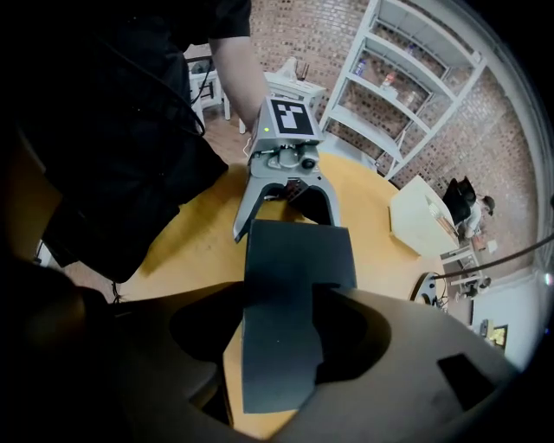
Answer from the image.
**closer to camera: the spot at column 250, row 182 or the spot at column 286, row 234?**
the spot at column 286, row 234

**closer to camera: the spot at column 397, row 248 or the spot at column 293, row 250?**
the spot at column 293, row 250

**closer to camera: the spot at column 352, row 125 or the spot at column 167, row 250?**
the spot at column 167, row 250

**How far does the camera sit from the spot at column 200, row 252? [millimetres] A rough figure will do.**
about 192mm

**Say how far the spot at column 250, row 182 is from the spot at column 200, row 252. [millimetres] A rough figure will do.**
about 142mm

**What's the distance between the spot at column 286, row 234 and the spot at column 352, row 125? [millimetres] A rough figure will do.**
about 1525mm

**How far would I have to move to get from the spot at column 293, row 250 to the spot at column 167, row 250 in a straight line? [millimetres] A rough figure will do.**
about 215mm

